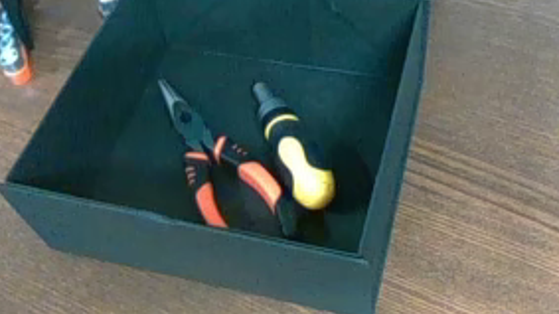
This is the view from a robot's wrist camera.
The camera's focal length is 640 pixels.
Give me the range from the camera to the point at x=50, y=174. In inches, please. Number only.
15

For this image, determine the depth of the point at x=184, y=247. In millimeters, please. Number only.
344

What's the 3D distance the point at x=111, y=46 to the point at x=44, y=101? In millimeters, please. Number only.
96

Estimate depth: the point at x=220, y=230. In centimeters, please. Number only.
31

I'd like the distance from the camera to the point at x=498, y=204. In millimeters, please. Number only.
393

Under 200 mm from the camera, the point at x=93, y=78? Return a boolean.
false

